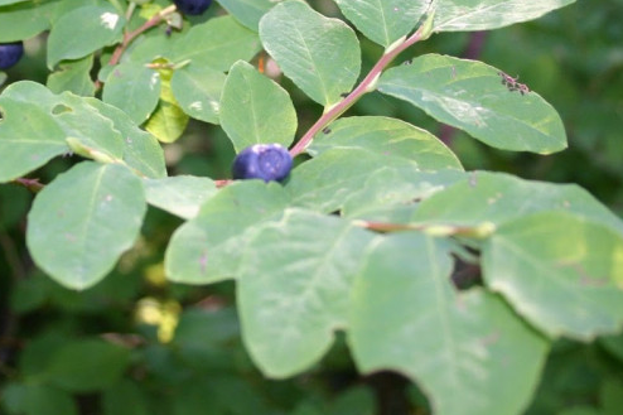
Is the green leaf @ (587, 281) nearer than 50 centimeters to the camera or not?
yes

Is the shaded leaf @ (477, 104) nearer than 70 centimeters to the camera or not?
yes

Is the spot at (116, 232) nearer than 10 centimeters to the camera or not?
no

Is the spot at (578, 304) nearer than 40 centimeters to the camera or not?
yes

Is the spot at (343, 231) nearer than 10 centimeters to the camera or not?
no

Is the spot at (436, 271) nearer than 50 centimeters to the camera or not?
yes

